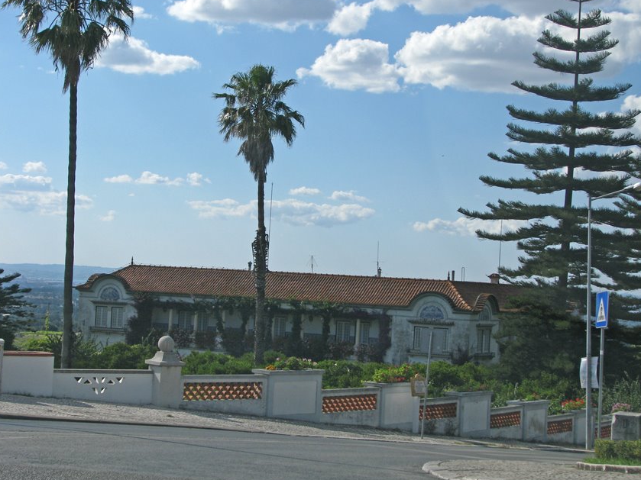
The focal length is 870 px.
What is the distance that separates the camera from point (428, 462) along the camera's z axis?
14.4 m

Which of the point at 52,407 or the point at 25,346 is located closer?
the point at 52,407

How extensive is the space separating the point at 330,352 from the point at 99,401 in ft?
105

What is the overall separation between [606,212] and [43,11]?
31512 mm

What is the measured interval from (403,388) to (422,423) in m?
1.59

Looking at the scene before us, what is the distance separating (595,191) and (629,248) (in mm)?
3867

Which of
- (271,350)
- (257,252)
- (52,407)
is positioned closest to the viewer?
(52,407)

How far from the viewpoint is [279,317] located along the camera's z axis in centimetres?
5313

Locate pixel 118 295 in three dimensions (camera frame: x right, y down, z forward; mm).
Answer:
(-12786, 3536, 55460)

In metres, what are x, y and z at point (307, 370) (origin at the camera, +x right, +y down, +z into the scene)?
(-0.33, 3.36, 22.51)

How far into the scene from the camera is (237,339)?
5296cm

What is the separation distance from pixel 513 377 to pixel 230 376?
27346 mm

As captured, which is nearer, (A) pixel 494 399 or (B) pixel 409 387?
(B) pixel 409 387

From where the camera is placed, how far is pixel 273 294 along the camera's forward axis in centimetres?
5372

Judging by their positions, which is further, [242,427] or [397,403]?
[397,403]

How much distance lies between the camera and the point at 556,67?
4731 cm

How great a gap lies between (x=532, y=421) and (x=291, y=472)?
761 inches

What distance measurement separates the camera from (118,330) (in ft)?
180

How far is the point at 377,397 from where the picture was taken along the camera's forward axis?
23.9 m

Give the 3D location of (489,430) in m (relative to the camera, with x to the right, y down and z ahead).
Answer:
(5.19, 5.85, 26.92)

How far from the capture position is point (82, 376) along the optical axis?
65.4 feet

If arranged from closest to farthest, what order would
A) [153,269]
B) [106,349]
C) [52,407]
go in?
1. [52,407]
2. [106,349]
3. [153,269]

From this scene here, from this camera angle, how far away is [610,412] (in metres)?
34.8
